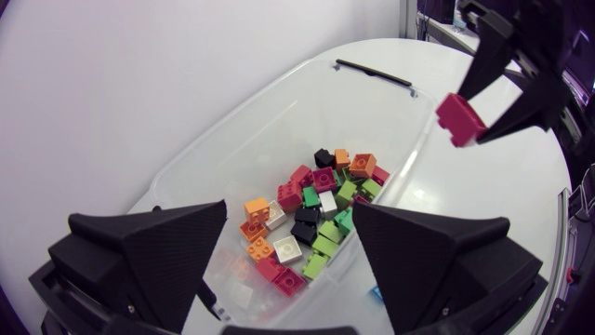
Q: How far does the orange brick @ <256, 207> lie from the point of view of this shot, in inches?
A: About 11.1 inches from the camera.
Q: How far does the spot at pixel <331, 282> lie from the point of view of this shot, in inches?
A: About 4.2 inches from the camera.
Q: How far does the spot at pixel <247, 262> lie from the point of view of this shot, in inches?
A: About 11.2 inches from the camera.
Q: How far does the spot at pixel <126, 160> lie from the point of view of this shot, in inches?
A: About 14.4 inches from the camera.
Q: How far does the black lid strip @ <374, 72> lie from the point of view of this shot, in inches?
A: About 8.9 inches from the camera.
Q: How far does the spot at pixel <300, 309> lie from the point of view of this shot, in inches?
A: About 3.9 inches from the camera.
